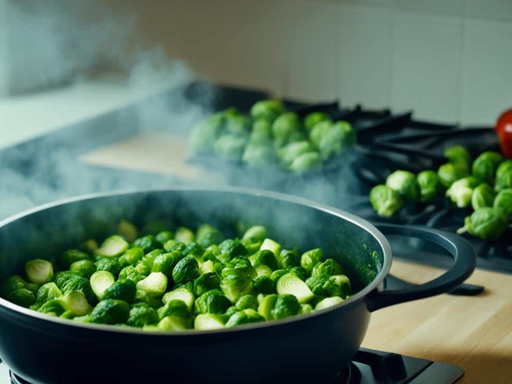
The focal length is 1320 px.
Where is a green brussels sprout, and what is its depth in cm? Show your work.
Position in the image: (485, 223)
Edge pixels: (458, 229), (506, 220)
Span in pixels = sqrt((506 - 458)^2 + (229 - 220)^2) = 49 px
Actual span ≈ 3.9 cm
Distance = focal length * actual span / span in pixels = 1320 * 3.9 / 49 = 105.1 cm
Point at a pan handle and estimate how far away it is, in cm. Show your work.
Position in the image: (437, 282)
Edge pixels: (367, 304), (468, 241)
Span in pixels = sqrt((468 - 367)^2 + (304 - 241)^2) = 119 px
Actual span ≈ 7.5 cm
Distance = focal length * actual span / span in pixels = 1320 * 7.5 / 119 = 83.2 cm
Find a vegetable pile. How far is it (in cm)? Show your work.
Position in the image: (179, 280)
Edge pixels: (1, 282), (348, 277)
Span in pixels = sqrt((348 - 1)^2 + (282 - 277)^2) = 347 px
Actual span ≈ 23.4 cm
Distance = focal length * actual span / span in pixels = 1320 * 23.4 / 347 = 89.0 cm
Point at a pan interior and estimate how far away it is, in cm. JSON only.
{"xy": [177, 212], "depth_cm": 103.5}
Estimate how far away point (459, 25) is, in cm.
139.5
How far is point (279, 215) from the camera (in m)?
0.989
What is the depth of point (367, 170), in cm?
119.3
